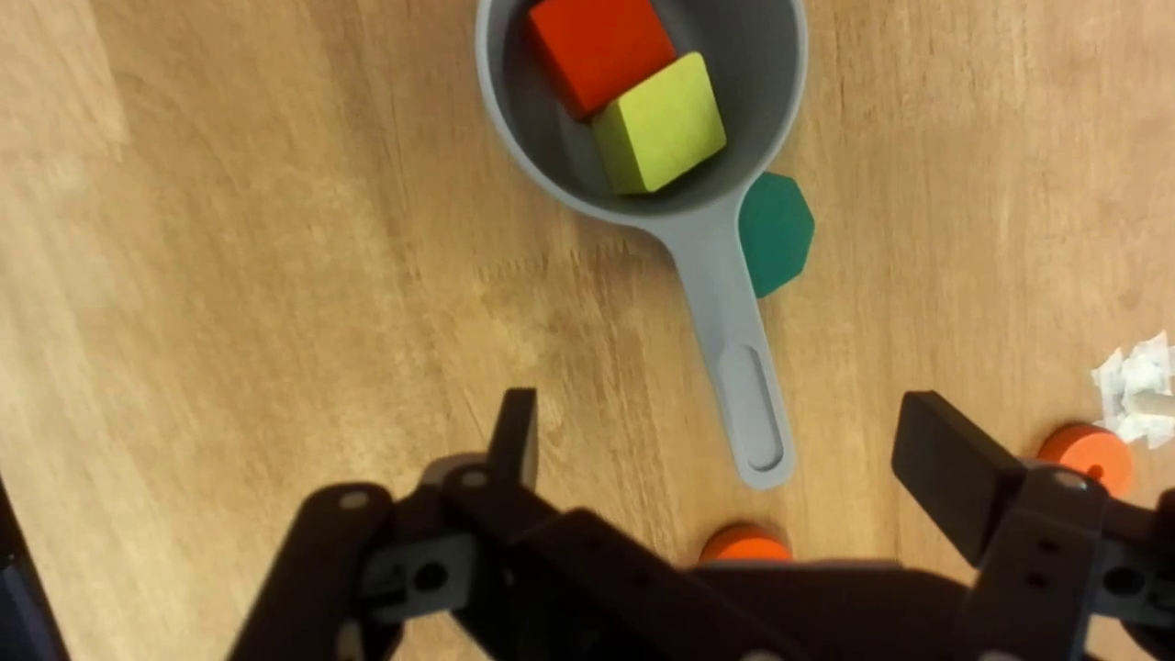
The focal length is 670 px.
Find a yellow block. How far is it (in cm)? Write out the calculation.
Location: (658, 129)
Endpoints: (604, 165), (714, 95)
Size in the image = √((714 − 604)² + (165 − 95)²) = 130 px
Actual size ≈ 4.0 cm
Distance from the camera = focal length × actual size / size in the image = 670 × 4.0 / 130 = 20.6 cm
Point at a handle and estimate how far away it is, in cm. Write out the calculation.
Location: (699, 235)
Endpoints: (699, 210), (791, 472)
Size in the image = √((791 − 699)² + (472 − 210)²) = 278 px
Actual size ≈ 8.1 cm
Distance from the camera = focal length × actual size / size in the image = 670 × 8.1 / 278 = 19.5 cm
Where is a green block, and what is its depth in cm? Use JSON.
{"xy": [777, 226], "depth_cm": 20.1}
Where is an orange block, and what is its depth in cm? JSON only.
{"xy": [606, 47], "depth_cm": 19.3}
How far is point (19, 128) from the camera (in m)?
0.204
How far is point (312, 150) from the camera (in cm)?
21.7
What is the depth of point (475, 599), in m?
0.116
